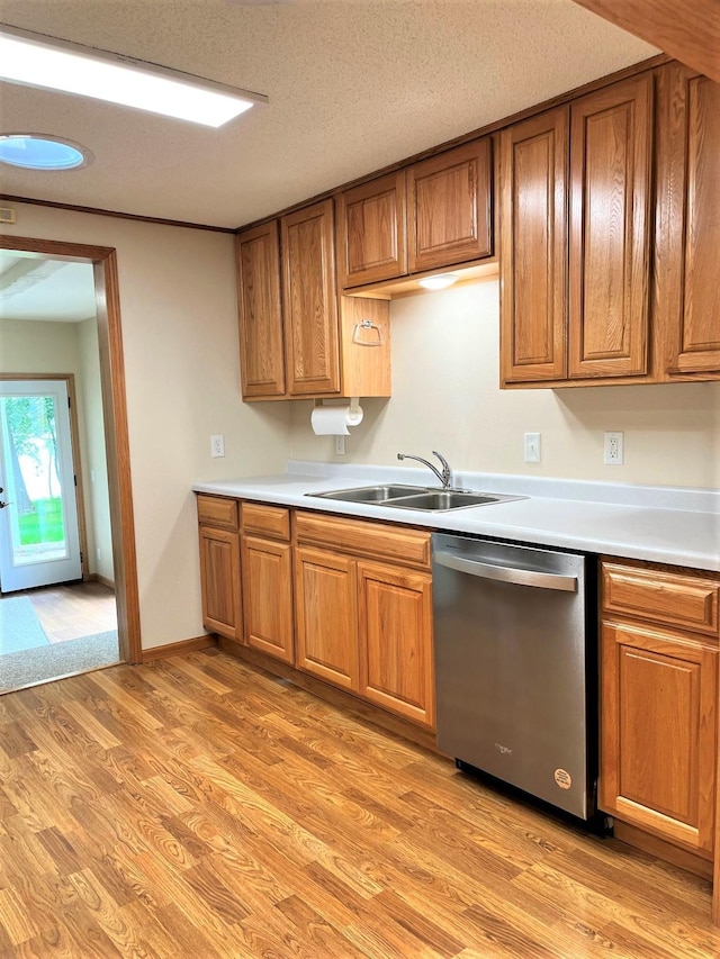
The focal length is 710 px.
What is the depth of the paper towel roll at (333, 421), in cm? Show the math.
Endpoints: (310, 421), (362, 421)
Actual span ≈ 26.3 cm
Span in the image = 362 - 310 = 52 px
Depth = focal length * actual span / span in the image = 710 * 26.3 / 52 = 359.1 cm
